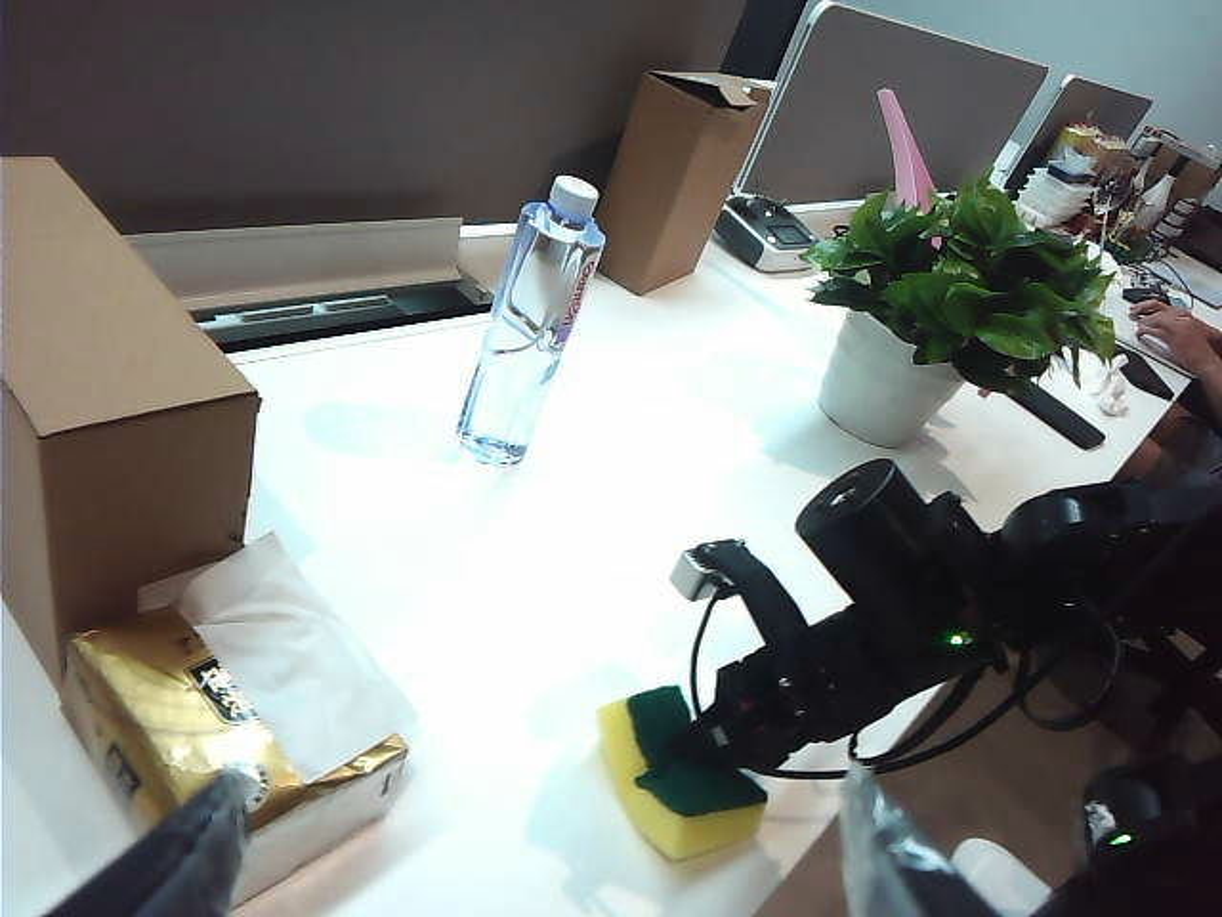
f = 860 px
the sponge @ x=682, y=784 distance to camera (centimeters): 49
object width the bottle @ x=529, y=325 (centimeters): 6
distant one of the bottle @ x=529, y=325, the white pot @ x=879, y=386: white pot
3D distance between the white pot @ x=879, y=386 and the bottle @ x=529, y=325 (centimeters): 44
